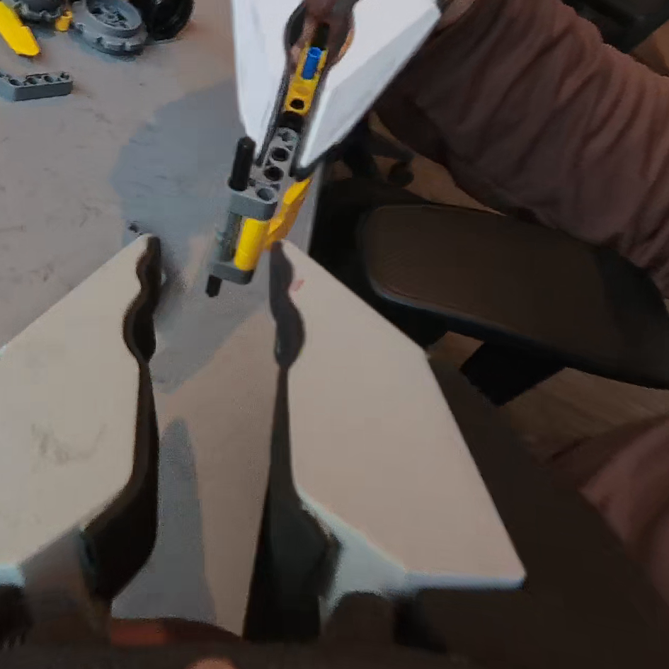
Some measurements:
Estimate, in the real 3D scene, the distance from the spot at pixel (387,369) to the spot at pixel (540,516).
2.9cm.
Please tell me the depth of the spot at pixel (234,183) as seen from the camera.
14.6cm.
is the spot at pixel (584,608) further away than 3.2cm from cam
Yes.
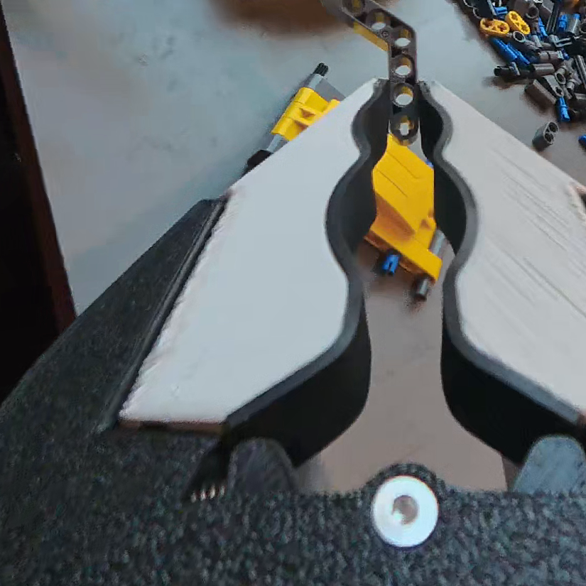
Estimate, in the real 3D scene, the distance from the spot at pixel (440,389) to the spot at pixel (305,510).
15.5cm.
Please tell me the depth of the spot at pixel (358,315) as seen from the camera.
7.8cm.
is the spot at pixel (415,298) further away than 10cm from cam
Yes.
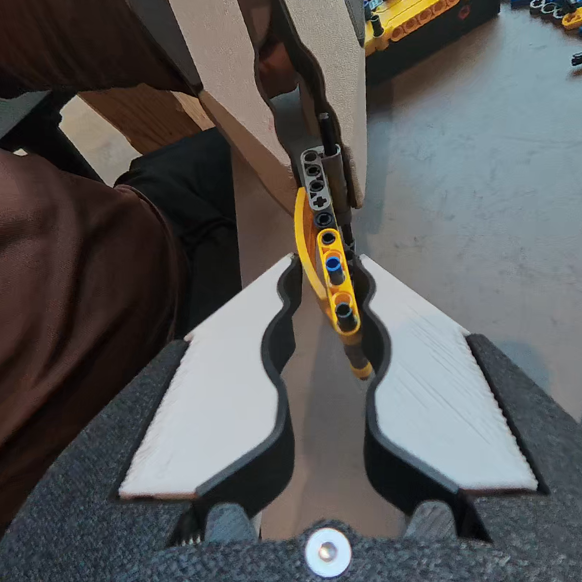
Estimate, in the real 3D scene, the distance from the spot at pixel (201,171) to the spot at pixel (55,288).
21.9cm.
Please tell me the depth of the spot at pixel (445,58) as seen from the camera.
22.5cm.
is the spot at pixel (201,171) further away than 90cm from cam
No.
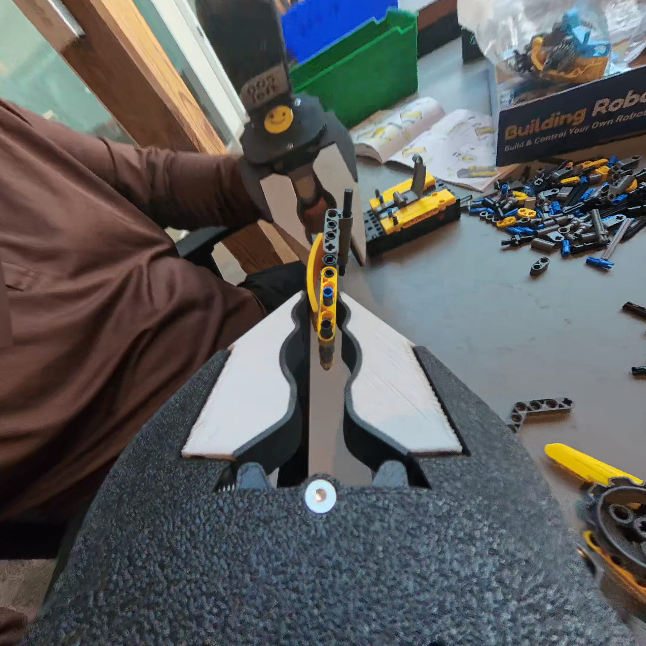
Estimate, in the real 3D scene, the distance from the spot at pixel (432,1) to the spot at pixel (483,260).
70.1cm.
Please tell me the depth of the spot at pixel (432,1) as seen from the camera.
57.1cm.
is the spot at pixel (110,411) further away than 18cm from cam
Yes.
